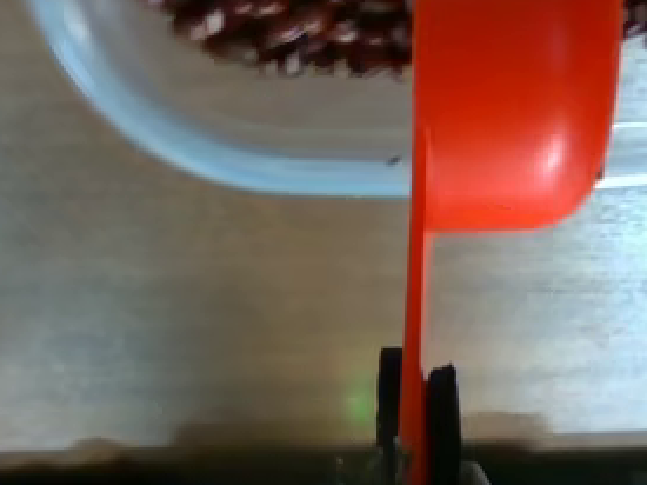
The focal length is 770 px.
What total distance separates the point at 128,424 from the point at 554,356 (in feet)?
0.641

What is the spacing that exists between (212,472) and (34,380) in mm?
100

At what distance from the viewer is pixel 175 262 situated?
28.5 cm

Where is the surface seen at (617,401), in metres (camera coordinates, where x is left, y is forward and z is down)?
(-0.131, 0.326, 0.071)

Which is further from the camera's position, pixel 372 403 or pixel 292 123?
pixel 372 403

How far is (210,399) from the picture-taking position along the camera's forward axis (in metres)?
0.346

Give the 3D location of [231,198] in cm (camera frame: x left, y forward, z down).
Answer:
(2.9, 26.0, -1.5)

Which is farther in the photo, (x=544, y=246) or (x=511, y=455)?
(x=511, y=455)

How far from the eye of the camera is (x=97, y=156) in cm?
25.2

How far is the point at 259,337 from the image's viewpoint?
0.313m

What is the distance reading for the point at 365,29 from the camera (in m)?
0.151

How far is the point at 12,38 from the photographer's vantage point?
0.736 feet

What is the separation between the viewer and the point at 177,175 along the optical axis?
10.04 inches

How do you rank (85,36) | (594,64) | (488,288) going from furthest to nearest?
(488,288), (85,36), (594,64)

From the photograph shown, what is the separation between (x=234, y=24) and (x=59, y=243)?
15.5cm

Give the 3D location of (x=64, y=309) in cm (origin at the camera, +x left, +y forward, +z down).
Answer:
(9.7, 30.9, 2.5)

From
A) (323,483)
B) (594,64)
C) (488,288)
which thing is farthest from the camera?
(323,483)

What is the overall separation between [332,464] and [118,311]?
13.7cm

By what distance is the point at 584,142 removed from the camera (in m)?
0.104

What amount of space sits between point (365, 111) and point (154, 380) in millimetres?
214

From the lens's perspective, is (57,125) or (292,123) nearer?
(292,123)

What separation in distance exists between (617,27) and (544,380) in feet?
0.793

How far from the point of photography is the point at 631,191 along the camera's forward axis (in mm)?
241
